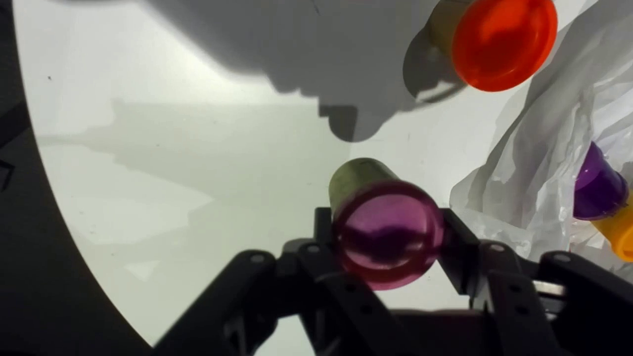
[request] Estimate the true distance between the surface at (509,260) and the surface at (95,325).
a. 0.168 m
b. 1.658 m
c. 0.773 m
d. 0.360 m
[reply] b
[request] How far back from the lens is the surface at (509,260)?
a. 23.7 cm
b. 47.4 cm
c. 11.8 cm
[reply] c
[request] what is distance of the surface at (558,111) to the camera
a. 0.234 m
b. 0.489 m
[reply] a
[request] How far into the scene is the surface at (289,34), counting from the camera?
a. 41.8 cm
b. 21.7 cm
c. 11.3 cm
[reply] b
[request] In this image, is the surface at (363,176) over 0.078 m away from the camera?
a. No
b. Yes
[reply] b
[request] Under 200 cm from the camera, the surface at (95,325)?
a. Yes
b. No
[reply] a
